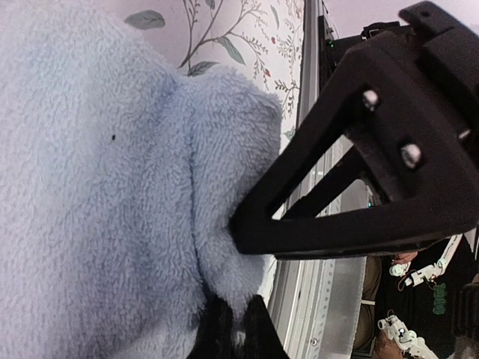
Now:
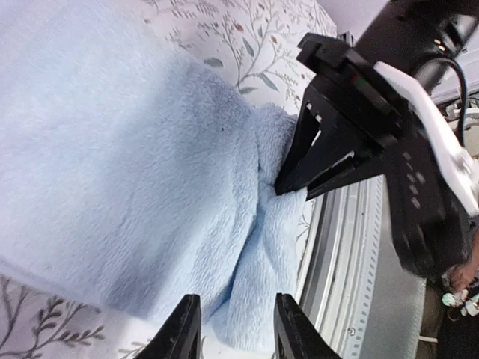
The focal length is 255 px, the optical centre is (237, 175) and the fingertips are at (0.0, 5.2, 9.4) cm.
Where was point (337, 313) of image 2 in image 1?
[302, 327]
